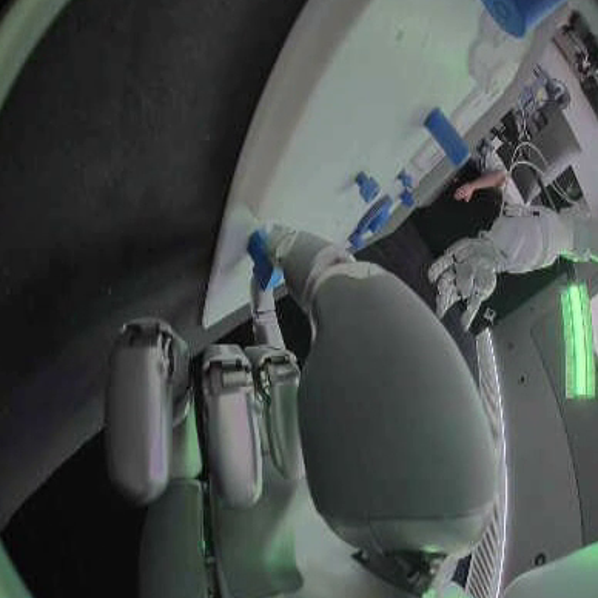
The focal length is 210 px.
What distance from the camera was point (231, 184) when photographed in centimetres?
9.0

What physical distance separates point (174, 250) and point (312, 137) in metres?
0.076

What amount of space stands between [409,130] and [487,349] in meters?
2.761

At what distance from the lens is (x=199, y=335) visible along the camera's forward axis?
0.193 metres

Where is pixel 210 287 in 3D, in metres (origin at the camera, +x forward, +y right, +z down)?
(0.135, -0.060, -0.007)

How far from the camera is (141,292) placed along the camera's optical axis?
93 mm

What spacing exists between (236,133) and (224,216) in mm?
37

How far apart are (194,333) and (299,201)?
0.142 m

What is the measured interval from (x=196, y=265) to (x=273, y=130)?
0.078m

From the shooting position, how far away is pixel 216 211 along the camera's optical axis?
9.8 centimetres

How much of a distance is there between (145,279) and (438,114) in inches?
7.92

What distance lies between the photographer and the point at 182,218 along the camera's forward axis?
0.277ft

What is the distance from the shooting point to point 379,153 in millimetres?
120

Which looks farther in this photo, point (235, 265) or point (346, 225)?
point (346, 225)

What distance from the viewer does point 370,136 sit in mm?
96

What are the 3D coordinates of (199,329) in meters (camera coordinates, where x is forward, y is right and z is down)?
(0.183, -0.094, 0.021)

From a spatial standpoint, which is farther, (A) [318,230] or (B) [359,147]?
(A) [318,230]

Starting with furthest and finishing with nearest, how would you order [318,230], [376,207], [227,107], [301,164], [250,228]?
[376,207] > [318,230] > [250,228] > [301,164] > [227,107]

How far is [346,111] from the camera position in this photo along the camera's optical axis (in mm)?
70

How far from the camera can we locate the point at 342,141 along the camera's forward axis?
0.281 feet

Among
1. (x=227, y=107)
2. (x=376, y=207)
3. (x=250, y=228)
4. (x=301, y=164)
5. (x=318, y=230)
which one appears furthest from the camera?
(x=376, y=207)

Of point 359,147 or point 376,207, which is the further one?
point 376,207

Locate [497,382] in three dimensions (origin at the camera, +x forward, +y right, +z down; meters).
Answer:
(1.361, 1.913, 0.608)
